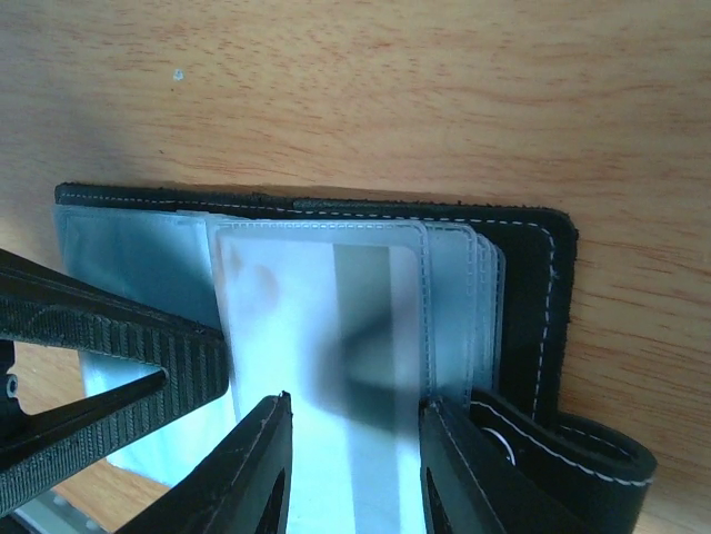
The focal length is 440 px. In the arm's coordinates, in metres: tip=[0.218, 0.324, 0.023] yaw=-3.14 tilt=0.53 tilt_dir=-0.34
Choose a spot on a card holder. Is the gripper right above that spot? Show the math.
Card holder: pixel (571, 464)
Where the gripper would land: (364, 408)
Error right in the picture ≈ 0.042 m
Error up in the picture ≈ 0.005 m, after correcting for the viewing angle (in raw pixels, the point is below the landing spot)
Picture right, in the arm's axes = (cos(yaw), sin(yaw)) = (cos(-3.14), sin(-3.14)) = (-1.000, -0.002)
Picture up, in the arm's axes = (-sin(yaw), cos(yaw)) = (0.002, -1.000)
Move = error right · picture right + error up · picture up = 0.042 · (-1.000, -0.002) + 0.005 · (0.002, -1.000) = (-0.042, -0.005) m
Target = tip + move = (0.218, 0.324) + (-0.042, -0.005) = (0.176, 0.319) m
Distance to move = √((-0.042)² + (-0.005)²) = 0.042 m
Lined up (within 0.02 m)? 0.042 ≥ 0.02, so no
